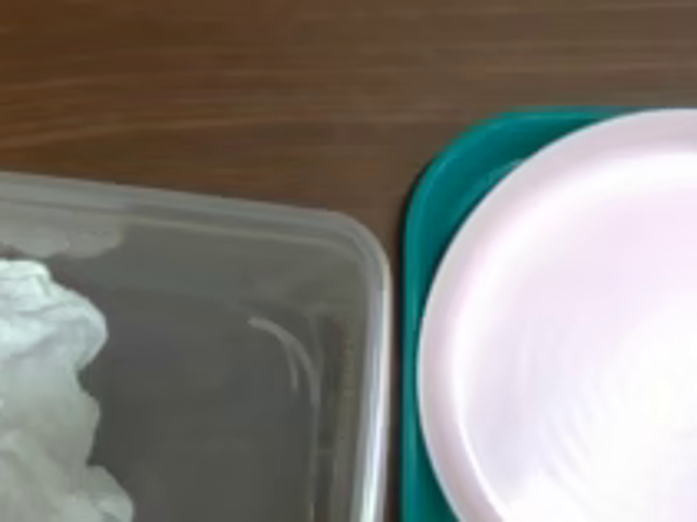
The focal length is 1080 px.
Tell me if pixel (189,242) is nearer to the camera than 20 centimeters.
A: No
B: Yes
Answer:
A
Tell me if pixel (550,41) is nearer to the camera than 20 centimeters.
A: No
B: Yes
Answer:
A
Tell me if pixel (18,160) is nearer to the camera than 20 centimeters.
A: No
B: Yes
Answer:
A
